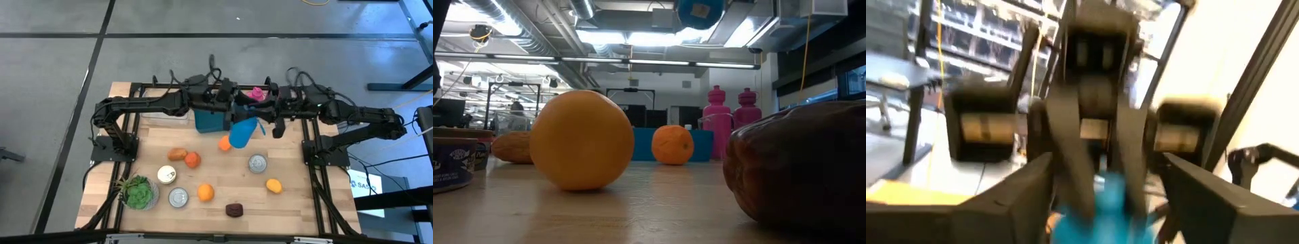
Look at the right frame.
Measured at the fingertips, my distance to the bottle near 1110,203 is 19 mm.
